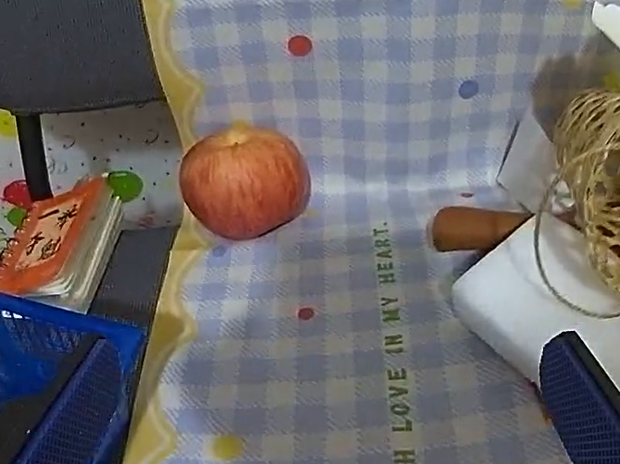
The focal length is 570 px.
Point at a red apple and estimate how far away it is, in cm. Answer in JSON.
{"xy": [247, 180], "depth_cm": 34.5}
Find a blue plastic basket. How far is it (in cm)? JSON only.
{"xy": [6, 348], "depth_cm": 26.6}
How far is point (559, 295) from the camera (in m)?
0.234
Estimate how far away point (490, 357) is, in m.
0.273
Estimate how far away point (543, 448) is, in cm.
22.7
